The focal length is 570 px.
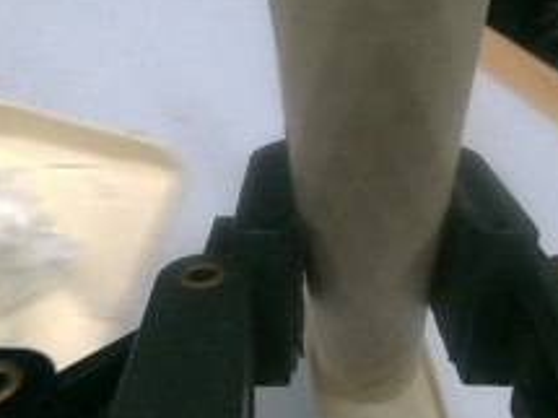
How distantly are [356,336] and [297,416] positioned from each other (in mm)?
103

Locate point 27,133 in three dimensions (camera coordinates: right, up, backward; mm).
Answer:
(-112, 34, -257)

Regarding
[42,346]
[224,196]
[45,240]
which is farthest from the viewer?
[224,196]

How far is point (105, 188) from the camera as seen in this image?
24.6cm

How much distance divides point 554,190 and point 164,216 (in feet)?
0.669

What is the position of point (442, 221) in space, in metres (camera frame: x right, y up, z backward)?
(0.024, -0.002, -0.083)

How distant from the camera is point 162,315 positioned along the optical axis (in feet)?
0.219

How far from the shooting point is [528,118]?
340 mm

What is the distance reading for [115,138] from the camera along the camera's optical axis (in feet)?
0.850

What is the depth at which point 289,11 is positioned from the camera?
0.196 feet

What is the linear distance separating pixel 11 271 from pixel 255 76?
6.65 inches

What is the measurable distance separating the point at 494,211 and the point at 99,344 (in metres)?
0.156

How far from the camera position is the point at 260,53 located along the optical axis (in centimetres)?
33.9

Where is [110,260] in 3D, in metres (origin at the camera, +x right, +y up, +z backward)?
(-0.064, -0.019, -0.222)

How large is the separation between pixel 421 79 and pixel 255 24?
31.9cm

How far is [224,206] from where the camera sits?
0.822 ft

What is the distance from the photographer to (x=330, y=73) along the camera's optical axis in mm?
62

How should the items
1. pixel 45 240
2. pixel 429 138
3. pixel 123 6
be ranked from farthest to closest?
1. pixel 123 6
2. pixel 45 240
3. pixel 429 138

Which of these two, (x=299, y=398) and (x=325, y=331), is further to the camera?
(x=299, y=398)

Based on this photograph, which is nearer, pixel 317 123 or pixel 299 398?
pixel 317 123

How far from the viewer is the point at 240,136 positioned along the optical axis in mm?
284

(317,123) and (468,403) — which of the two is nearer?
(317,123)

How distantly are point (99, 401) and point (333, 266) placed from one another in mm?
37
